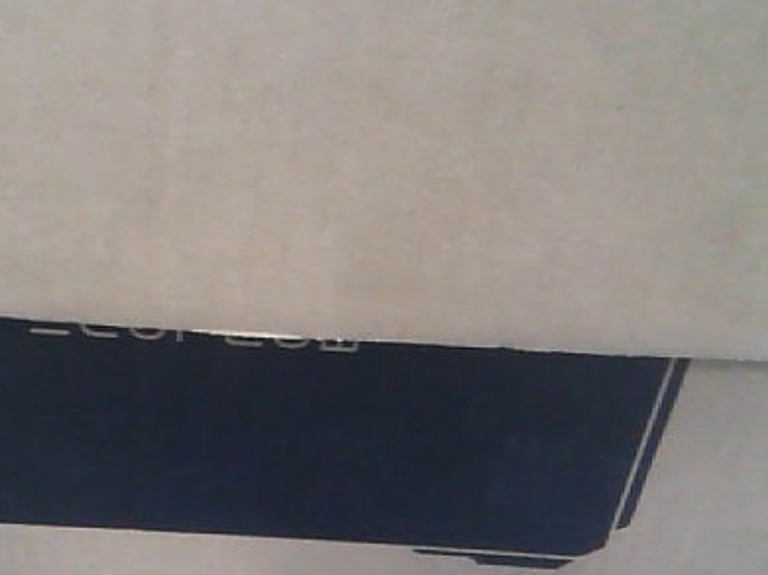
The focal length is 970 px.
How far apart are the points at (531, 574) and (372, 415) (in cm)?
7.7
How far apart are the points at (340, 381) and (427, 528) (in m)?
0.057
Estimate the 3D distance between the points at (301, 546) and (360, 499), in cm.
2.4
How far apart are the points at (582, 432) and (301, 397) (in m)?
0.077
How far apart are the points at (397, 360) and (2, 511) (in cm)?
11.9
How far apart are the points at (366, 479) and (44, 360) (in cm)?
9.4
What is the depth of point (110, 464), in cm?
26.7
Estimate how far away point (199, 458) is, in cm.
26.5
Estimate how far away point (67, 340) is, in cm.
24.6
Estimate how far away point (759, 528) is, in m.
0.278
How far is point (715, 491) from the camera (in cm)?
27.1
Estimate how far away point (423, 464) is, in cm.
26.6
